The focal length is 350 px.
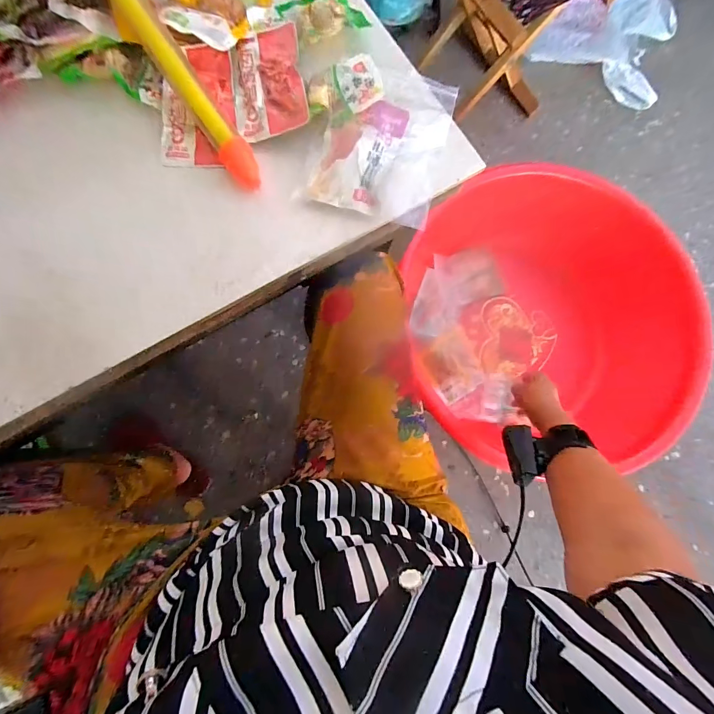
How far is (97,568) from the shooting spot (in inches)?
13.68

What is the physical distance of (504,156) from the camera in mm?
919

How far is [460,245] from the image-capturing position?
93.1 cm

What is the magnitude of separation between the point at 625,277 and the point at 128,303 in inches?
36.06

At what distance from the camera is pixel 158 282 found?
0.351 meters

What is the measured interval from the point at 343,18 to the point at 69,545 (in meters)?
0.629

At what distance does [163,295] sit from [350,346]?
0.638ft

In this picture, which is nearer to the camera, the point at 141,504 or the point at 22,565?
the point at 22,565

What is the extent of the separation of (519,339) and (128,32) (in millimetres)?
858

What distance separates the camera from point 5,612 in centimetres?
30.6

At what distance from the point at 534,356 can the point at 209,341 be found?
0.756 metres

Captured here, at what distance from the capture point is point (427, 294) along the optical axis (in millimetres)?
835

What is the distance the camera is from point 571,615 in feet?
0.494

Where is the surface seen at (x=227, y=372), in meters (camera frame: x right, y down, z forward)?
(-0.286, 0.035, 0.787)

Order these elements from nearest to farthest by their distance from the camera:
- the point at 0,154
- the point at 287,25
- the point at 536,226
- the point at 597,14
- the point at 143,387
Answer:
1. the point at 0,154
2. the point at 287,25
3. the point at 143,387
4. the point at 536,226
5. the point at 597,14

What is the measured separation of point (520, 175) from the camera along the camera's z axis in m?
0.800

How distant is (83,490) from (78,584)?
0.462 ft

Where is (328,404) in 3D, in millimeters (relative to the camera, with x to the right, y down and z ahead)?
(-32, 54, 401)

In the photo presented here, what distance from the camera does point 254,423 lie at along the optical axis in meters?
0.779

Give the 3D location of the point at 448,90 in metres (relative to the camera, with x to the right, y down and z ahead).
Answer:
(0.108, -0.312, 0.415)

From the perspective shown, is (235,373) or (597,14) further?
(597,14)

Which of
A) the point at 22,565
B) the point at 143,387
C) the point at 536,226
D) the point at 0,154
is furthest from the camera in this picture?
the point at 536,226
